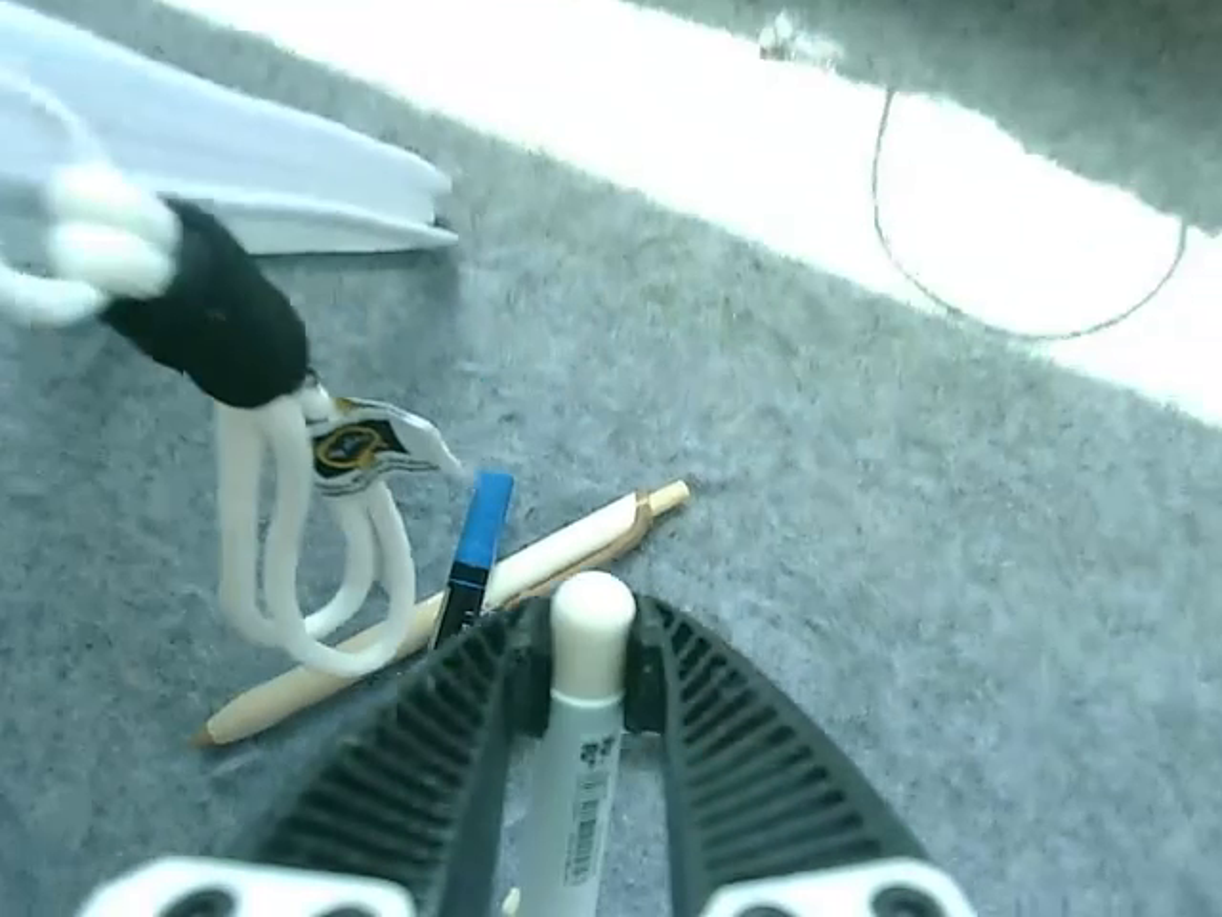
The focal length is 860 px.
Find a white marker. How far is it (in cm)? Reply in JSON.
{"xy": [569, 784], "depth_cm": 12.7}
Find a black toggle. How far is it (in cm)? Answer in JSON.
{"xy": [212, 316], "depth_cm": 13.6}
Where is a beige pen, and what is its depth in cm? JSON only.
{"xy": [556, 554], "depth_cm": 22.9}
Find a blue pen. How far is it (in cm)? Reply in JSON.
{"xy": [480, 545], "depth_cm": 22.2}
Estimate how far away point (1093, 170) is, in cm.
26.7
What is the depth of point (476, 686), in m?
0.11
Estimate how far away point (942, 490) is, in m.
0.24
